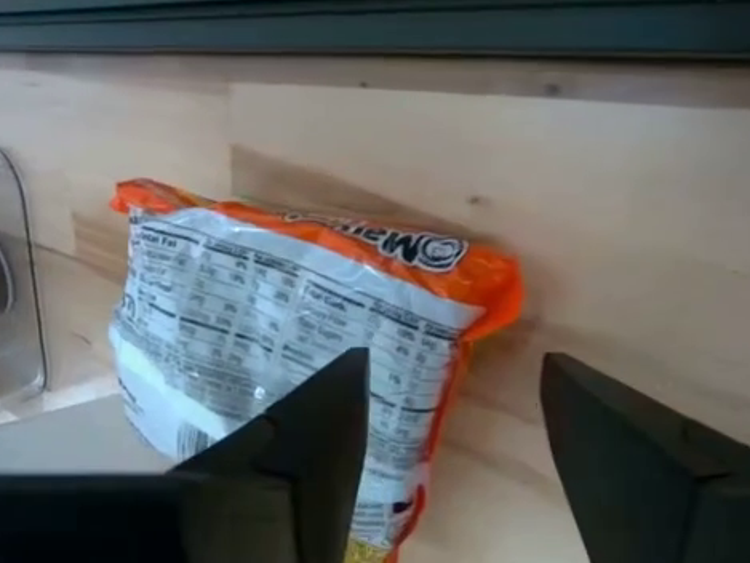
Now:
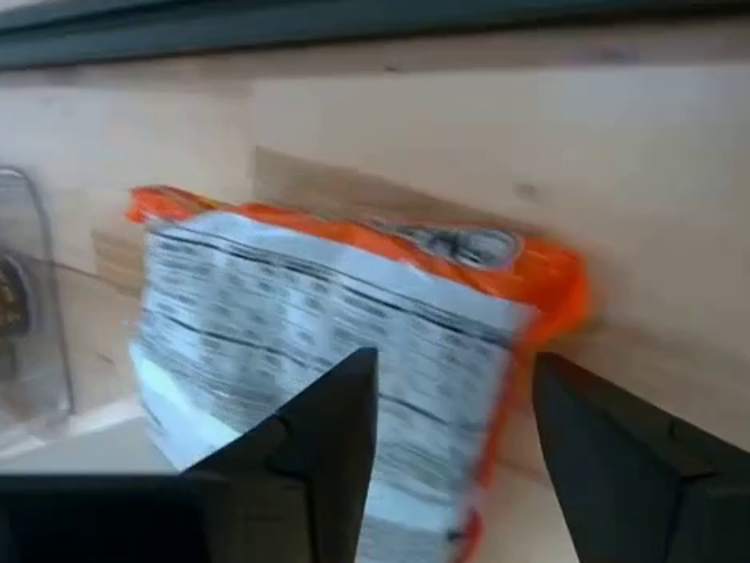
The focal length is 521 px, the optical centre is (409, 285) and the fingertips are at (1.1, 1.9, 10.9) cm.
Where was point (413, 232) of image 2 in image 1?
[374, 236]
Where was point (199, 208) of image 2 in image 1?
[179, 204]
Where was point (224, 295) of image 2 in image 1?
[200, 284]
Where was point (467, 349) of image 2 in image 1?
[416, 342]
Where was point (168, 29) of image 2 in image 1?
[154, 30]
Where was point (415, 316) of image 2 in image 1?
[371, 311]
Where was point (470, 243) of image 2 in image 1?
[425, 249]
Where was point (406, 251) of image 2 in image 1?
[367, 253]
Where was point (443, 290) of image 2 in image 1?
[398, 289]
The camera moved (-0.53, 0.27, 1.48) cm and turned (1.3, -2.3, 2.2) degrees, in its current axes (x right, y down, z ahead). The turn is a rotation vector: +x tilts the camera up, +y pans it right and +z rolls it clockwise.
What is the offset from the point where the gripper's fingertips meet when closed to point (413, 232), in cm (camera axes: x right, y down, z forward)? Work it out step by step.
Match in image 1: (374, 236)
Lens distortion: small
With the camera's turn undone = (374, 236) rotated by (-1.3, 2.3, -2.2) degrees = (393, 249)
Disparity in x = 393 − 413 = -20 px
Pixels from centre = 393 − 409 = -16 px
Depth = (focal length × move right − pixels from centre × move ahead) ÷ disparity = (521 × (-0.53) − (-16) × 1.48) ÷ (-20) = (-276.13 − (-23.68)) ÷ (-20) = -252.45 ÷ (-20) = 12.6 cm
Right of the camera = (x − centre x) × depth ÷ focal length = (413 − 409) × 12.6 ÷ 521 = 0.1 cm
Down from the camera = (y − centre y) × depth ÷ focal length = (232 − 285) × 12.6 ÷ 521 = -1.3 cm
From the fingertips = (right, down, depth) − fingertips = (0.1, -1.3, 12.6) − (1.1, 1.9, 10.9) = (-1.0, -3.2, 1.7) cm
Between the fingers? no
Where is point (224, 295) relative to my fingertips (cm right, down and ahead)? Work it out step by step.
Match in image 1: (200, 284)
Lens distortion: small
With the camera's turn undone = (200, 284) rotated by (-1.3, 2.3, -2.2) degrees = (224, 303)
Disparity in y = 303 − 295 = 8 px, too small to triangulate
Depth by eye ≈ 13.0 cm
Right of the camera = (x − centre x) × depth ÷ focal length = (224 − 409) × 13.0 ÷ 521 = -4.6 cm
Down from the camera = (y − centre y) × depth ÷ focal length = (295 − 285) × 13.0 ÷ 521 = 0.2 cm
From the fingertips = (right, down, depth) − fingertips = (-4.6, 0.2, 13.0) − (1.1, 1.9, 10.9) = (-5.7, -1.7, 2.1) cm
Between the fingers? no
